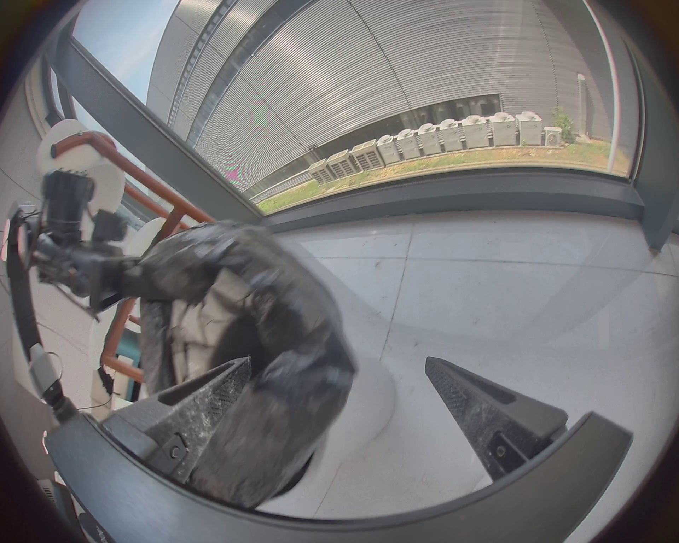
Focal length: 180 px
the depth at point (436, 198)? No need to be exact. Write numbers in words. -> thirty-nine centimetres
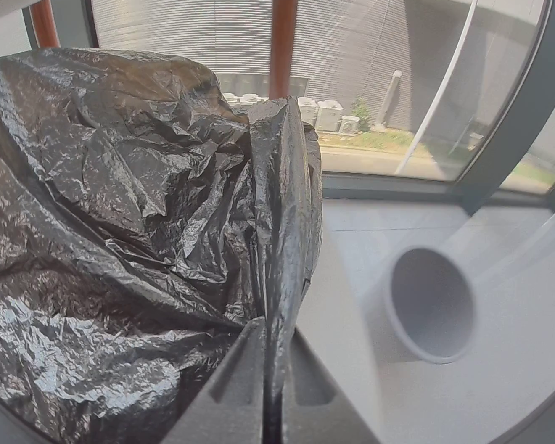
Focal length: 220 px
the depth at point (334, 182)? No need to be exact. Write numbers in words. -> seventy-eight centimetres
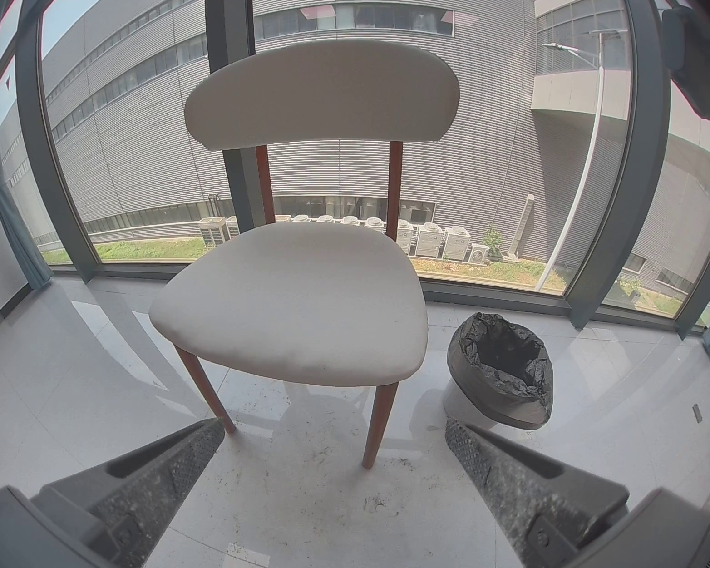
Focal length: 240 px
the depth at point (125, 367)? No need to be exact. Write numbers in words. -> fifty-nine centimetres
